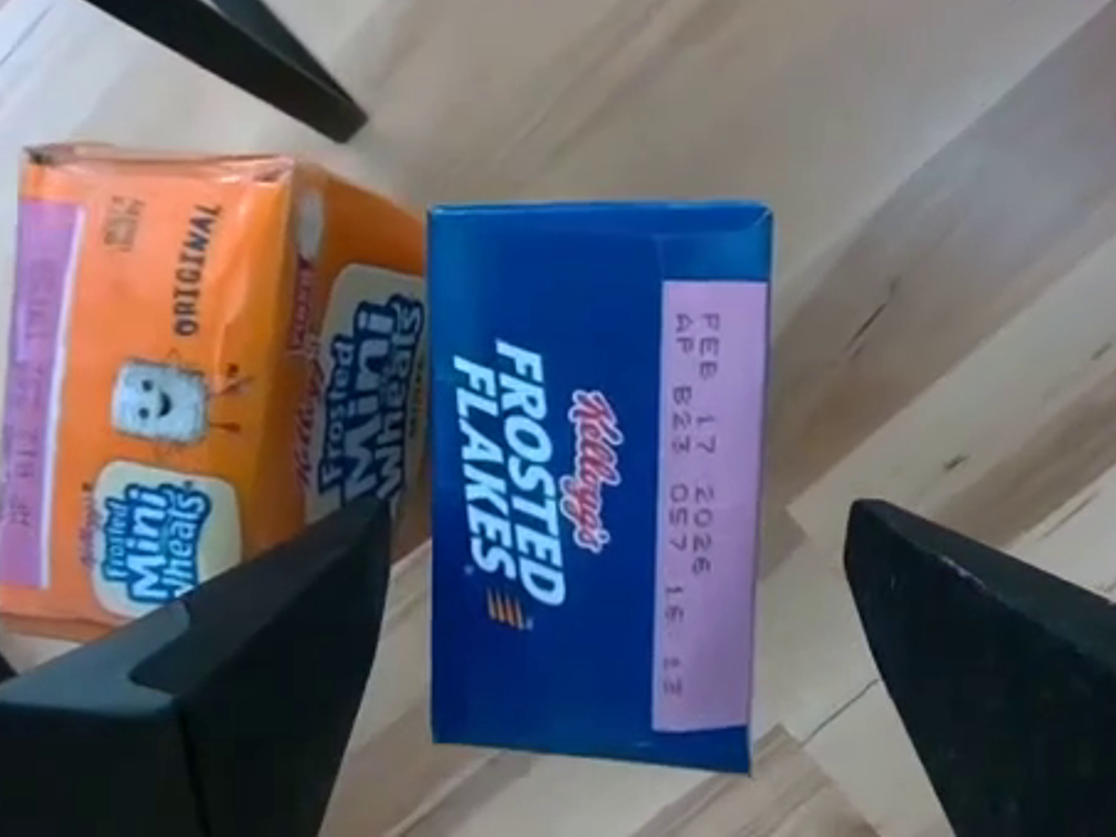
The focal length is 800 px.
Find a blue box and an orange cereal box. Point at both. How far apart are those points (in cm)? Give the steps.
Blue box: at (596, 297), depth ≈ 9.5 cm
Orange cereal box: at (218, 339), depth ≈ 10.5 cm
Gap across the image ≈ 4.9 cm
Depth gap = 10.5 - 9.5 = 1.0 cm
Distance = √(gap across the image² + depth gap²) = √(4.9² + 1.0²) = 5.0 cm
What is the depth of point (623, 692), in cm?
9.8
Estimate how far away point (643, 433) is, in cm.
9.5
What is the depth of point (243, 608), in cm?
7.2
